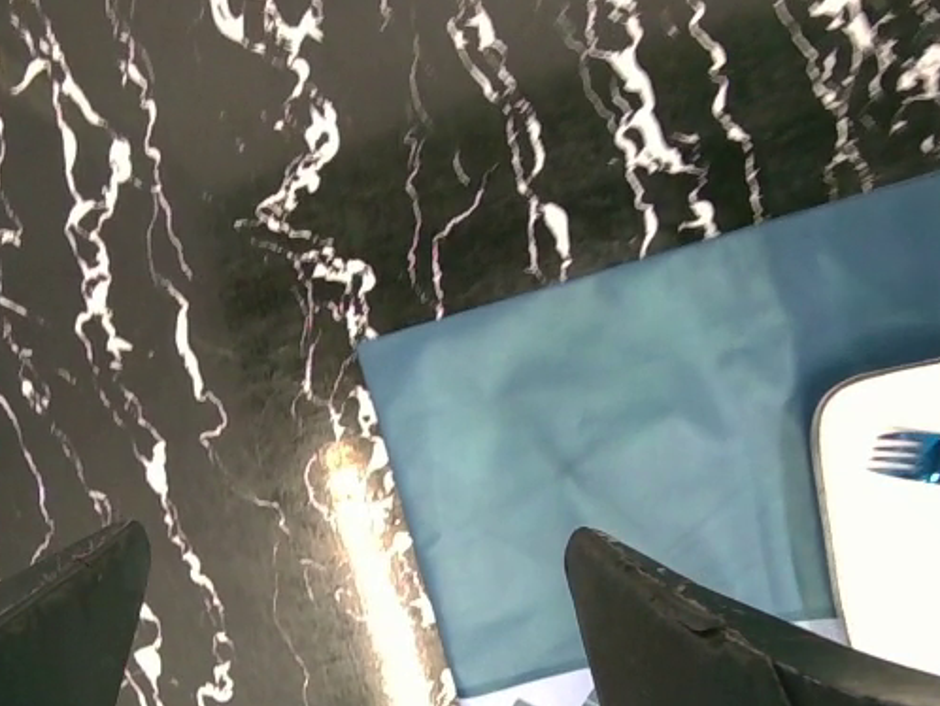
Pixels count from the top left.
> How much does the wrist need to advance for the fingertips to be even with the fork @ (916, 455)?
Approx. 5.3 in
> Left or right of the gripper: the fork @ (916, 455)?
Right
